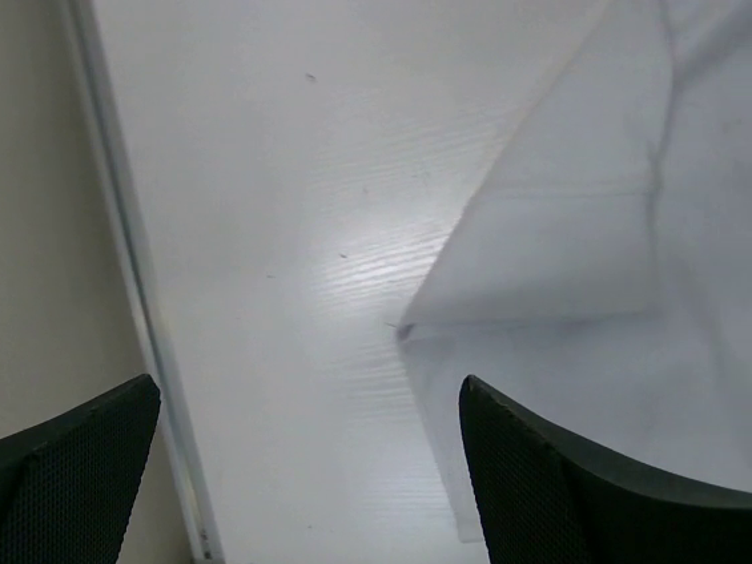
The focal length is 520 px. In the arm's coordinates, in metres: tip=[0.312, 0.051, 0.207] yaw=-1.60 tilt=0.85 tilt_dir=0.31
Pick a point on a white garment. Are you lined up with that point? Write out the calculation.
White garment: pixel (587, 286)
Where the gripper would land if lowered straight down: (427, 324)
Gap right in the image ≈ 0.089 m
Gap up in the image ≈ 0.025 m
Image right, in the arm's axes = (cos(yaw), sin(yaw)) = (cos(-1.60), sin(-1.60)) = (-0.029, -1.000)
Image up, in the arm's axes = (-sin(yaw), cos(yaw)) = (1.000, -0.029)
Move = gap right × image right + gap up × image up = 0.089 × (-0.029, -1.000) + 0.025 × (1.000, -0.029) = (0.022, -0.090) m
Goal = tip + move = (0.312, 0.051) + (0.022, -0.090) = (0.334, -0.039) m
Length of the move = √(0.022² + (-0.090)²) = 0.093 m
Lined up (within 0.02 m)? 0.093 ≥ 0.02, so no
